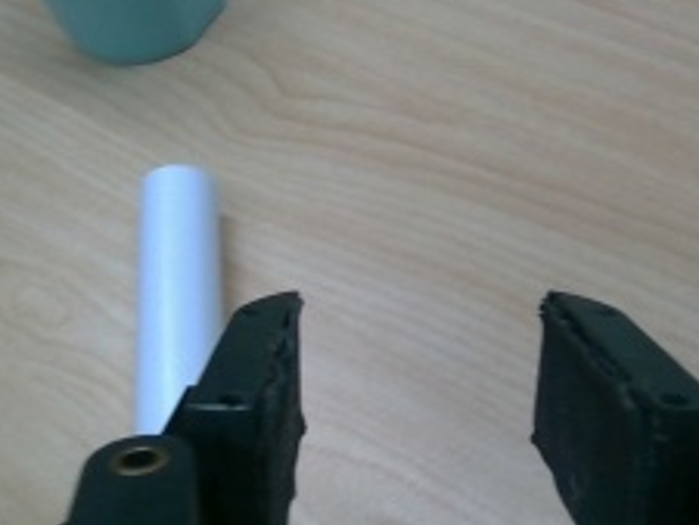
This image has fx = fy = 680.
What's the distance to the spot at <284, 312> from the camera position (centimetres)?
9.7 centimetres
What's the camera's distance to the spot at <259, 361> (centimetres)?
8.3 centimetres
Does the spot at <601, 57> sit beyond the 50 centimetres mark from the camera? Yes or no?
no
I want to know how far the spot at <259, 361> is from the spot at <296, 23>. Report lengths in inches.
9.5 inches
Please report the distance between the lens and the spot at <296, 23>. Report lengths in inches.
11.6 inches
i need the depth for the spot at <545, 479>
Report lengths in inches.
6.9 inches
